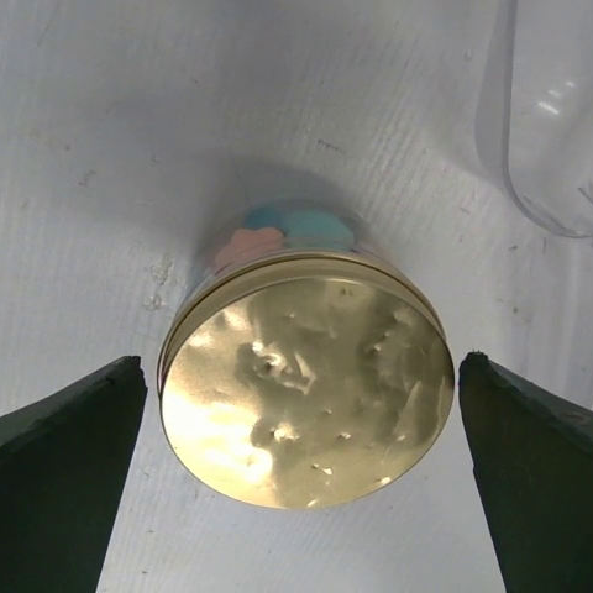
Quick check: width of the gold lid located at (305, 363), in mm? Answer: 80mm
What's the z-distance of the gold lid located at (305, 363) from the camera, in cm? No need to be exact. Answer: 14cm
